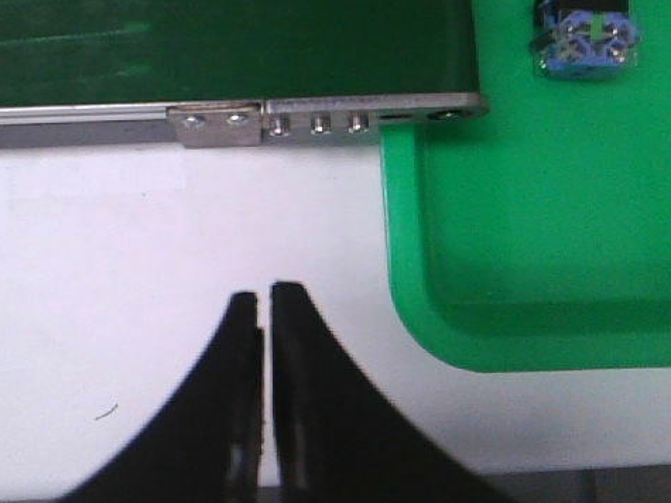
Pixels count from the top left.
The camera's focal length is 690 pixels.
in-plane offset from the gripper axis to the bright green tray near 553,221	right 0.124m, down 0.063m
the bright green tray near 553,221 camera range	0.302m
